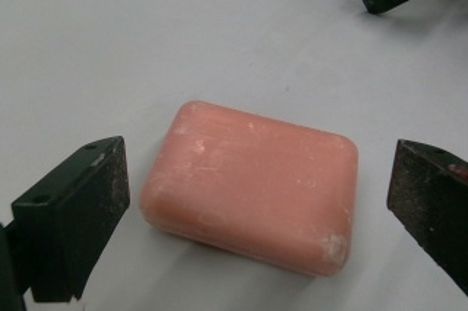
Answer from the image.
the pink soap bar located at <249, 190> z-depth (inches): 4.5
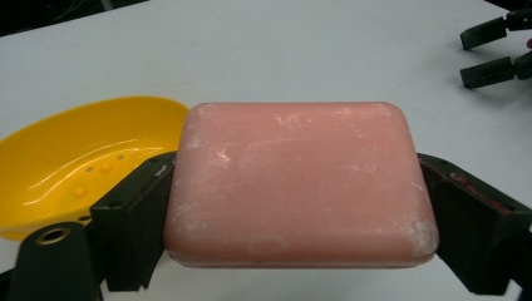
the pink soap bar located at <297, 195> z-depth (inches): 2.9
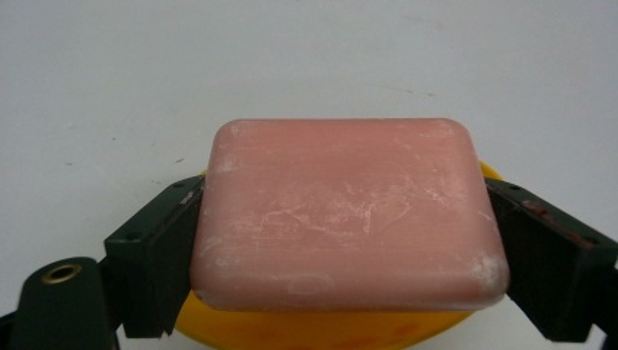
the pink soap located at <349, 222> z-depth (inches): 2.9
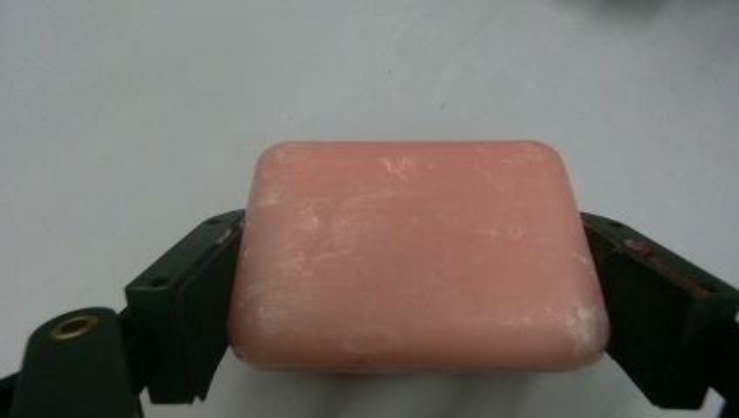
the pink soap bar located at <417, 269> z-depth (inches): 2.9
